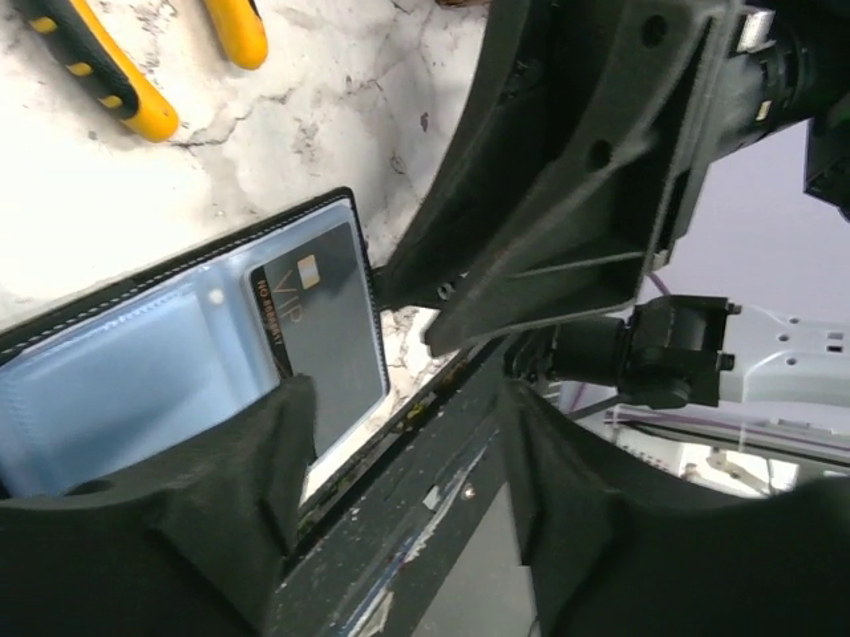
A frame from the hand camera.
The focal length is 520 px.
Question: Compute the distance between the fingertips and the card holder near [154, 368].
Answer: 7.1 cm from the fingertips.

Question: Is the yellow-handled pliers left or right of the gripper, and by how much?
Answer: It comes to 7.0 cm left.

Question: Is the grey credit card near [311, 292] located on the left relative to the gripper in this image? (Y/N)
Answer: Y.

Question: How far does the TCP still need to travel forward to reach the level of the grey credit card?
Answer: 5.3 cm in the pointing direction.

Question: How far does the arm still need to advance before the fingertips are even with the yellow-handled pliers?
Answer: Roughly 4.0 cm ahead of the tips.

